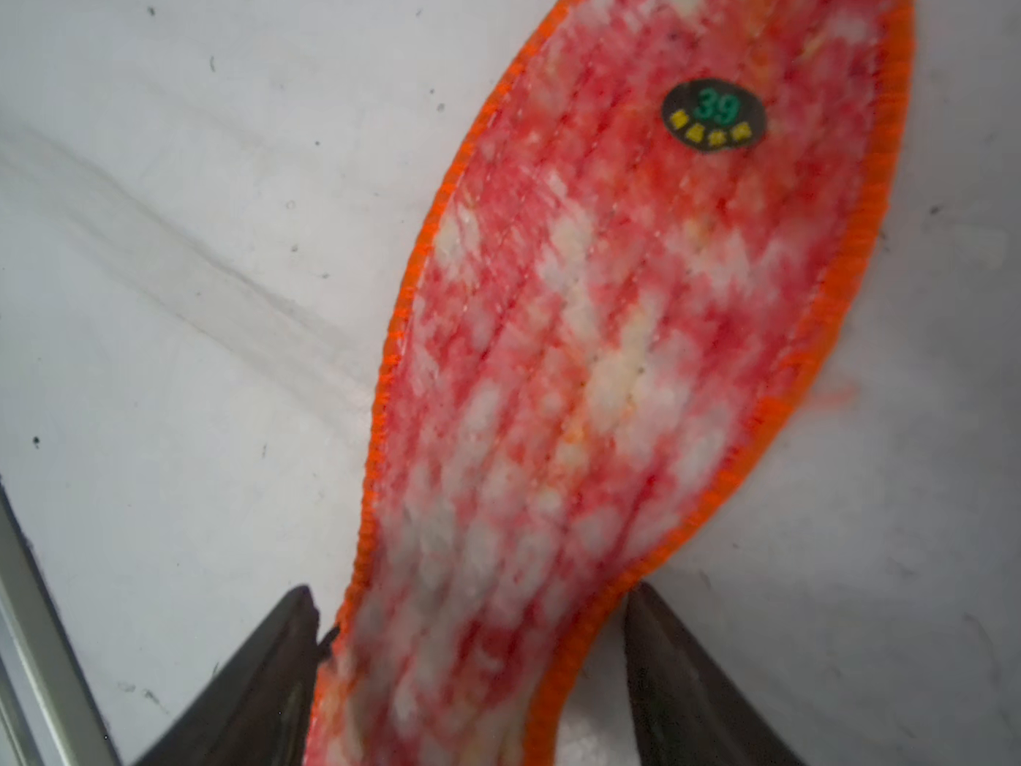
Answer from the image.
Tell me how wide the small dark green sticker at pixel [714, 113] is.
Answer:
0.6 inches
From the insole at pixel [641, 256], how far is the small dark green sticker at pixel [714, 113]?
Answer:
1.0 inches
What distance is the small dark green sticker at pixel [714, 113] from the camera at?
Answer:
3.3 inches
